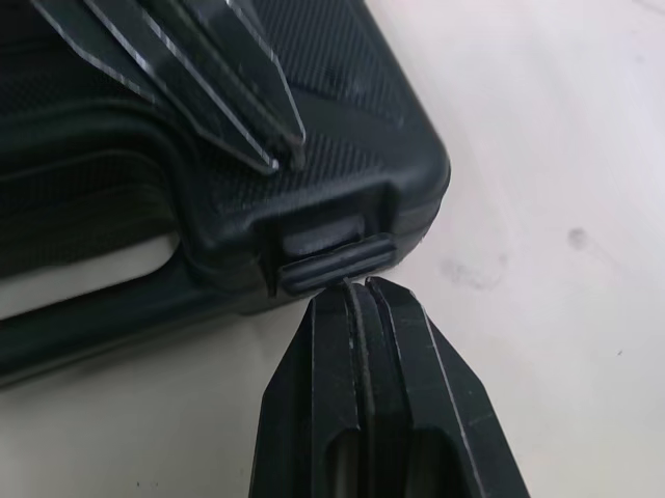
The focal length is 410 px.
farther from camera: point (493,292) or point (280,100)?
Out of point (493,292) and point (280,100), the one further from the camera is point (493,292).
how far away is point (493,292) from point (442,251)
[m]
distance from point (442,251) to point (493,292) is roughly 0.023 m
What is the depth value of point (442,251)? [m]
Along the camera's viewing axis, point (442,251) is 0.149 m out.
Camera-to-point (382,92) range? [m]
Point (382,92) lies at roughly 0.102 m from the camera.
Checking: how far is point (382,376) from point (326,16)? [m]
Going straight from point (382,376) to point (326,16) covers 0.095 m.
